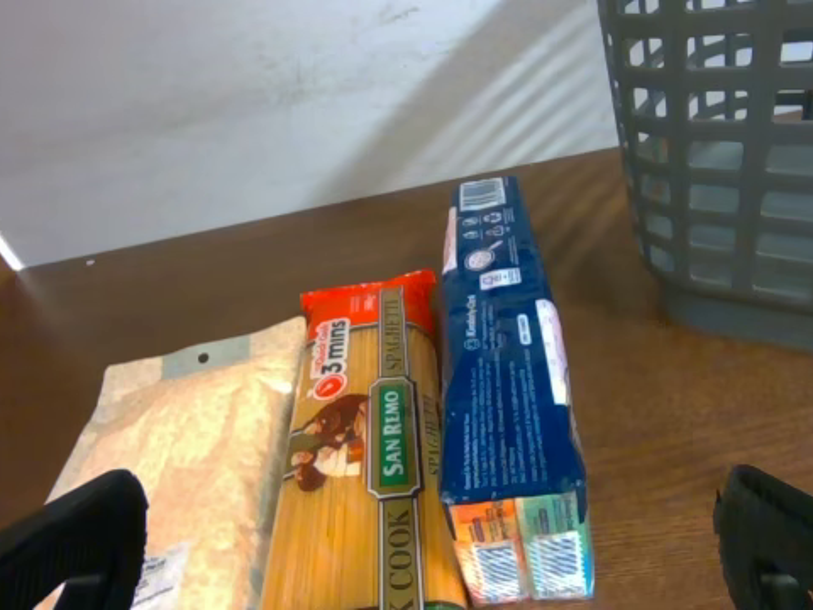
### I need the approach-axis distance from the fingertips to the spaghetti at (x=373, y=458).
5.4 in

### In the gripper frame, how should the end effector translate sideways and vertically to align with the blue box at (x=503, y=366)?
right 0.9 in / down 2.2 in

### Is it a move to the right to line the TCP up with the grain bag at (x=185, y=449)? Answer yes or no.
no

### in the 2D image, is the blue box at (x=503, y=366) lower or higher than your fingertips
higher

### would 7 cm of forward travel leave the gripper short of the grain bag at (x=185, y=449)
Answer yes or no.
yes

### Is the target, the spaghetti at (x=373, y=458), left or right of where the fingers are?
left

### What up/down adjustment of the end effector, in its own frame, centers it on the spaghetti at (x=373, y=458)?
down 4.4 in

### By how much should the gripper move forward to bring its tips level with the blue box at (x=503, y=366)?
5.1 in

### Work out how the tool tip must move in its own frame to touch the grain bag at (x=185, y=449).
left 6.0 in / down 5.6 in / forward 6.9 in

